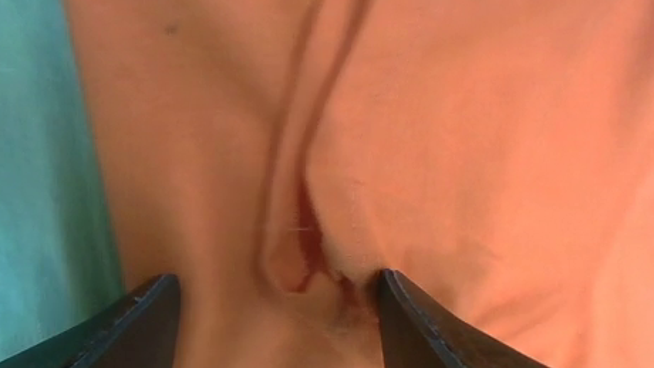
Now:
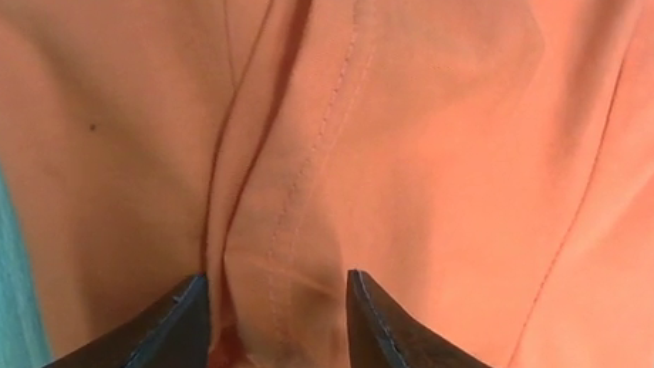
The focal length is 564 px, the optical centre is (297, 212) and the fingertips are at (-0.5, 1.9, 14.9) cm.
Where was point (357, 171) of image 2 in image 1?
[438, 84]
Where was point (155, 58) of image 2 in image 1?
out of view
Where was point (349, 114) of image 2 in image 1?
[434, 20]
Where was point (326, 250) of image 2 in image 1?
[405, 166]
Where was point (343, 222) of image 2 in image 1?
[421, 137]
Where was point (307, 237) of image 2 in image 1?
[387, 152]
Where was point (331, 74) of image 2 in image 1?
out of view
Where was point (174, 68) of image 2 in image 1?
out of view
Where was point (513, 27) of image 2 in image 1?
out of view
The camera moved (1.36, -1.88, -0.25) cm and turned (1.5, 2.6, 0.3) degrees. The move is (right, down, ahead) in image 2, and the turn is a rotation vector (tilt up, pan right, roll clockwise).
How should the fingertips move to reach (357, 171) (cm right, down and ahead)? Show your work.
Match in image 1: (438, 84)
Lens distortion: small
Corrected for the turn = (438, 84) rotated by (-1.5, -2.6, -0.3) degrees = (410, 100)
Shift in y = 100 - 171 = -71 px
Pixels from centre = 100 - 212 = -112 px
Depth = (focal length × move down - pixels from centre × move ahead) / shift = (564 × (-1.88) - (-112) × (-0.25)) / (-71) = (-1060.32 - 28) / (-71) = -1088.32 / (-71) = 15.3 cm
Right of the camera = (x - centre x) × depth / focal length = (357 - 297) × 15.3 / 564 = 1.6 cm
Down from the camera = (y - centre y) × depth / focal length = (171 - 212) × 15.3 / 564 = -1.1 cm
From the fingertips = (right, down, depth) - fingertips = (1.6, -1.1, 15.3) - (-0.5, 1.9, 14.9) = (2.1, -3.0, 0.4) cm
If I closed now, would that point be between the fingertips? no
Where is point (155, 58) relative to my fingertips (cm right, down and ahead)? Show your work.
Match in image 1: out of view, so can't triangulate
Estimated depth ≈ 13.2 cm
Right of the camera = (x - centre x) × depth / focal length = (155 - 297) × 13.2 / 564 = -3.3 cm
Down from the camera = (y - centre y) × depth / focal length = (58 - 212) × 13.2 / 564 = -3.6 cm
From the fingertips = (right, down, depth) - fingertips = (-3.3, -3.6, 13.2) - (-0.5, 1.9, 14.9) = (-2.8, -5.5, -1.7) cm
If I closed now, would that point be between the fingertips? no
